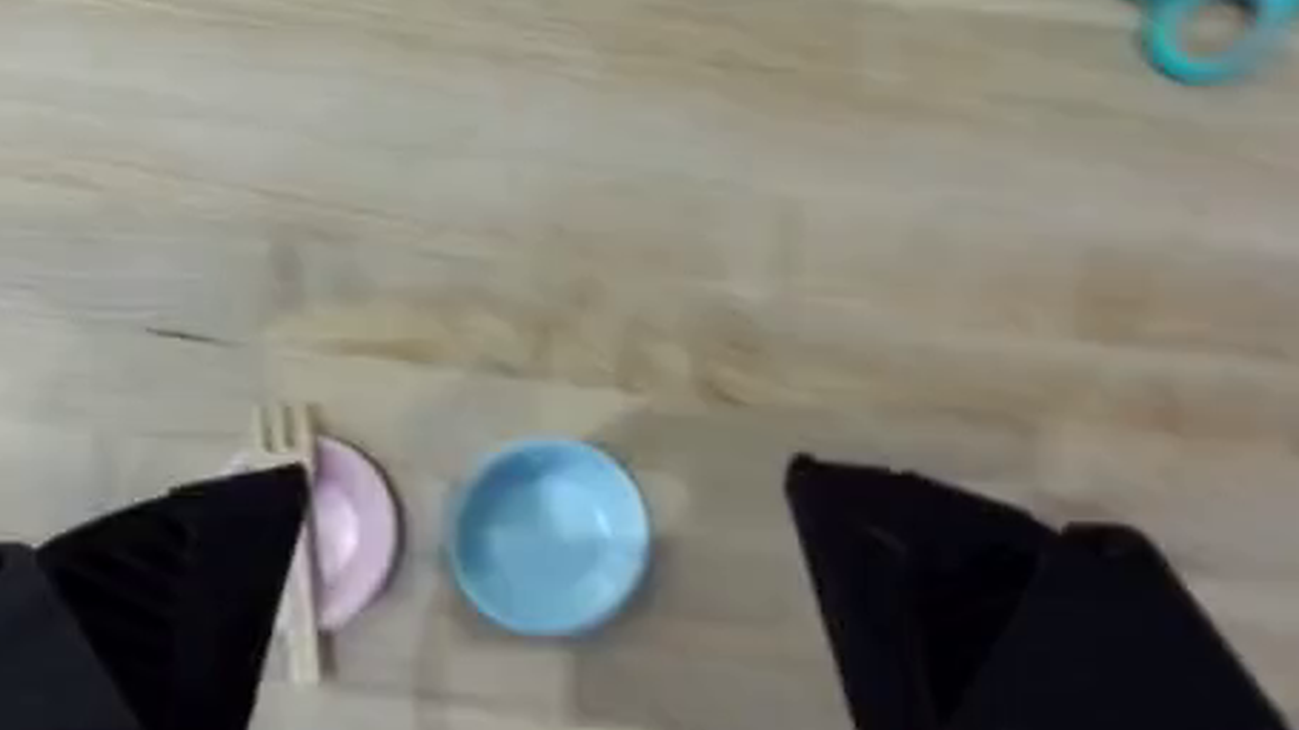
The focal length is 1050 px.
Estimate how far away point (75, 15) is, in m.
0.455
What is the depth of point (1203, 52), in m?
0.430
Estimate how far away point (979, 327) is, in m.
0.425
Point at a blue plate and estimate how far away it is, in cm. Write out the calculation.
Location: (553, 519)
Edges: (450, 538), (650, 538)
Span in pixels = 650 - 450 = 200 px
Real span ≈ 7.9 cm
Depth = focal length · real span / span in pixels = 1050 · 7.9 / 200 = 41.5 cm
